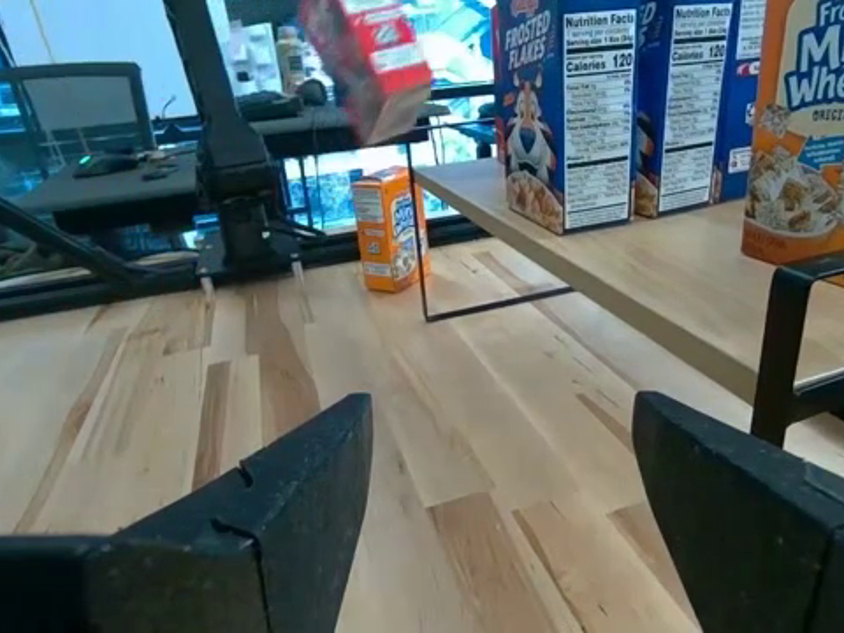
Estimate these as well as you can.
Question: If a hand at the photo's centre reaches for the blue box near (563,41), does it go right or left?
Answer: right

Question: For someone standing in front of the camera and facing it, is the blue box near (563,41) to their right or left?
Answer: left

